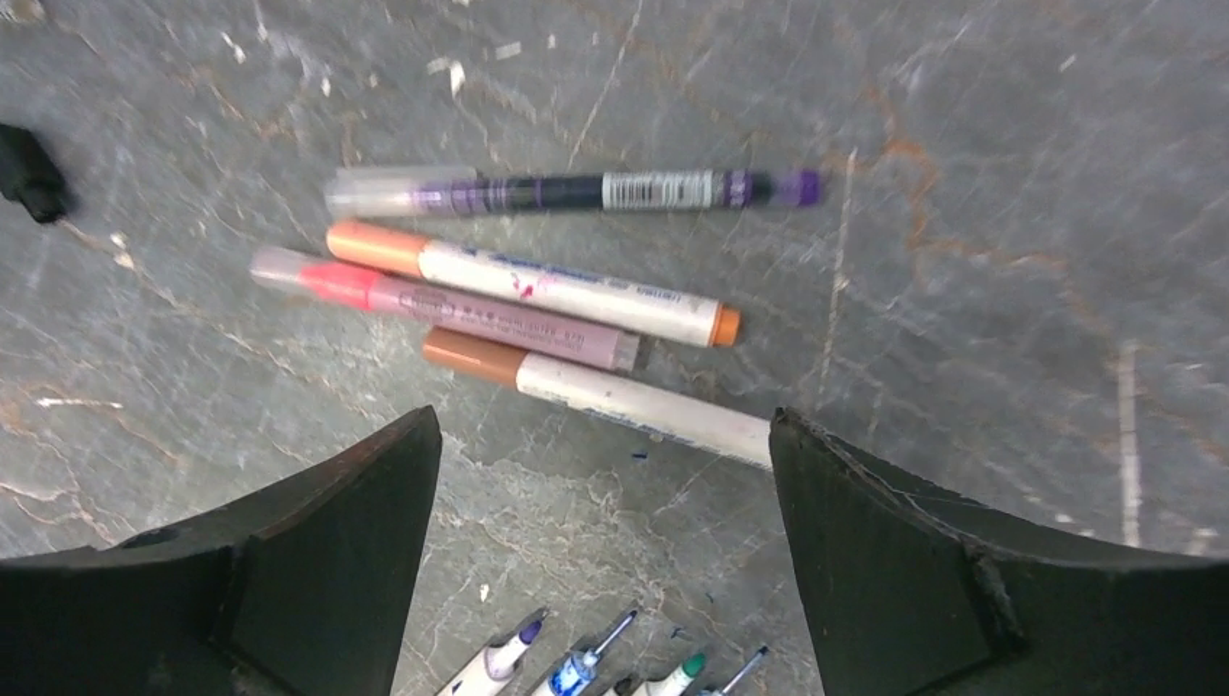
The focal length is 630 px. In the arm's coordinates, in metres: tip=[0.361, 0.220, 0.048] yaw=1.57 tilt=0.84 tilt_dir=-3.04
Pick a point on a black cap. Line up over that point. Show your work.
Black cap: pixel (32, 180)
Spot straight below the gripper: (617, 404)
Error right in the image ~ -0.189 m
Error up in the image ~ 0.070 m
Image right, in the arm's axes = (cos(yaw), sin(yaw)) = (cos(1.57), sin(1.57)) = (0.001, 1.000)
Image up, in the arm's axes = (-sin(yaw), cos(yaw)) = (-1.000, 0.001)
Move = error right * image right + error up * image up = -0.189 * (0.001, 1.000) + 0.070 * (-1.000, 0.001) = (-0.070, -0.189) m
New position = tip + move = (0.361, 0.220) + (-0.070, -0.189) = (0.291, 0.031) m
Length of the move = sqrt((-0.070)**2 + (-0.189)**2) = 0.202 m
Lined up before the move (within 0.02 m)? 0.202 >= 0.02, so no
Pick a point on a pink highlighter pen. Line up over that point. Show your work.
Pink highlighter pen: pixel (590, 344)
Spot straight below the gripper: (617, 404)
Error right in the image ~ -0.008 m
Error up in the image ~ 0.017 m
Image right, in the arm's axes = (cos(yaw), sin(yaw)) = (cos(1.57), sin(1.57)) = (0.001, 1.000)
Image up, in the arm's axes = (-sin(yaw), cos(yaw)) = (-1.000, 0.001)
Move = error right * image right + error up * image up = -0.008 * (0.001, 1.000) + 0.017 * (-1.000, 0.001) = (-0.017, -0.008) m
New position = tip + move = (0.361, 0.220) + (-0.017, -0.008) = (0.344, 0.212) m
Length of the move = sqrt((-0.017)**2 + (-0.008)**2) = 0.019 m
Lined up before the move (within 0.02 m)? 0.019 < 0.02, so yes
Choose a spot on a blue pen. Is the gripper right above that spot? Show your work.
Blue pen: pixel (581, 660)
Spot straight below the gripper: (617, 404)
Error right in the image ~ -0.012 m
Error up in the image ~ -0.078 m
Image right, in the arm's axes = (cos(yaw), sin(yaw)) = (cos(1.57), sin(1.57)) = (0.001, 1.000)
Image up, in the arm's axes = (-sin(yaw), cos(yaw)) = (-1.000, 0.001)
Move = error right * image right + error up * image up = -0.012 * (0.001, 1.000) + (-0.078) * (-1.000, 0.001) = (0.078, -0.012) m
New position = tip + move = (0.361, 0.220) + (0.078, -0.012) = (0.439, 0.208) m
Length of the move = sqrt(0.078**2 + (-0.012)**2) = 0.079 m
Lined up (within 0.02 m)? 0.079 >= 0.02, so no
